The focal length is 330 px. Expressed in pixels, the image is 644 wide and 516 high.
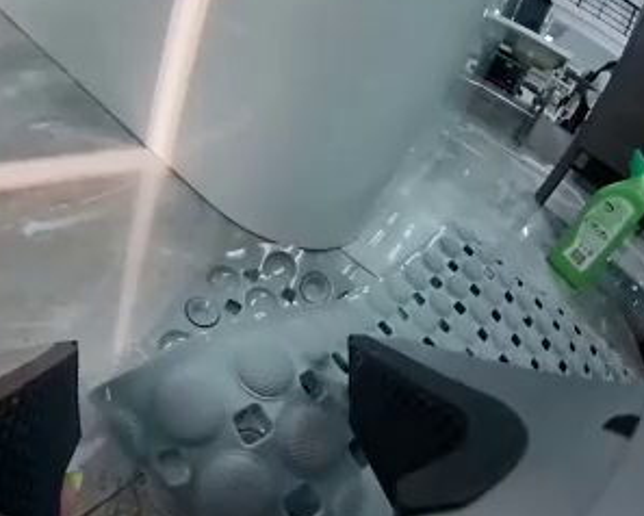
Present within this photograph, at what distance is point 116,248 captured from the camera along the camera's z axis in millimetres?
187

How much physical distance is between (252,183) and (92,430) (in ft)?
0.62

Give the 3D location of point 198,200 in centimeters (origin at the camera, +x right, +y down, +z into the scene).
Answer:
(-10.3, -4.7, 26.1)

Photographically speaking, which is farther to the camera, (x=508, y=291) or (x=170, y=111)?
(x=508, y=291)

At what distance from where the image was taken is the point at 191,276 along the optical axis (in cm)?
20.6

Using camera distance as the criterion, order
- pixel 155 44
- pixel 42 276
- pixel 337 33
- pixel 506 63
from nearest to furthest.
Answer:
1. pixel 42 276
2. pixel 337 33
3. pixel 155 44
4. pixel 506 63

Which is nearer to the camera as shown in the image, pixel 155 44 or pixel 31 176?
pixel 31 176

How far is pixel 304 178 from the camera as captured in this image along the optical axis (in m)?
0.23

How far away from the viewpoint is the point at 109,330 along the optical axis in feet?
0.50

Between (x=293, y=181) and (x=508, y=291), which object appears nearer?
(x=293, y=181)

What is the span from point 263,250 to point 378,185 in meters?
0.11

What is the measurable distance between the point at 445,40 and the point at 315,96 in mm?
94

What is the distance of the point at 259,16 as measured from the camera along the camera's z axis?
17.8 cm

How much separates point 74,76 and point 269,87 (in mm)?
320

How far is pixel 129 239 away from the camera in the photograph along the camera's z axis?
197 mm

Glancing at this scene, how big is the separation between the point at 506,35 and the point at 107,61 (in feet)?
10.12

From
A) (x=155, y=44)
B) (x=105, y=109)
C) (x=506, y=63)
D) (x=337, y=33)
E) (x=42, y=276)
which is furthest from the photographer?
(x=506, y=63)

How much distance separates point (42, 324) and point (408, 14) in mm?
271

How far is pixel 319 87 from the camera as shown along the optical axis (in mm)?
194

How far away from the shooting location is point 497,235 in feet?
1.81

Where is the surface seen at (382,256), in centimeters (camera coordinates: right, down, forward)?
(6.0, 0.0, 33.6)

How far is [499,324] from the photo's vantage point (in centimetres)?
27.8

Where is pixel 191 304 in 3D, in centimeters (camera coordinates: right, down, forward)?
(-7.7, 3.1, 19.2)
